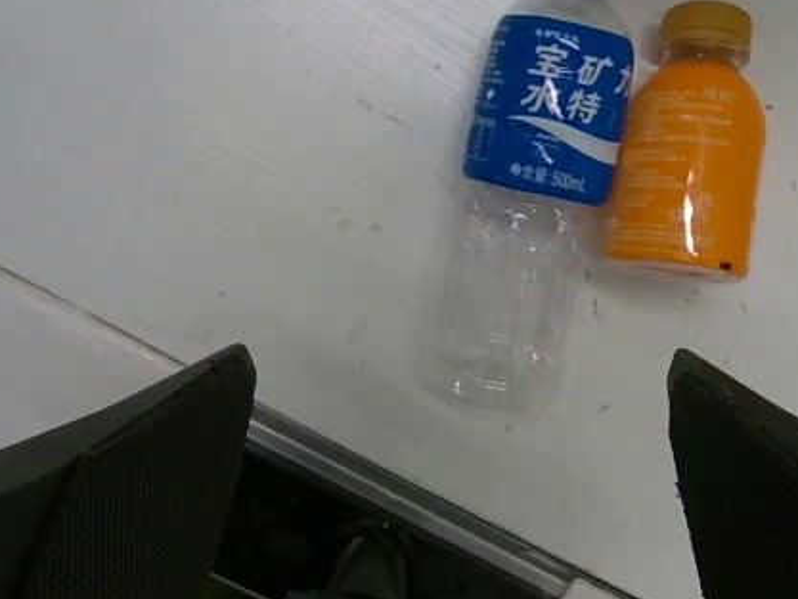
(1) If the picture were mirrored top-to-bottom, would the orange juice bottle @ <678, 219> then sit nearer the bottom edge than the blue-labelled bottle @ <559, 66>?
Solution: no
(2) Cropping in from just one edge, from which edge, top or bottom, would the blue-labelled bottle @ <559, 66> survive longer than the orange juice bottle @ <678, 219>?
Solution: bottom
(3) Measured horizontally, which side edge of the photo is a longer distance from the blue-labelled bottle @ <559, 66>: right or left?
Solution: left
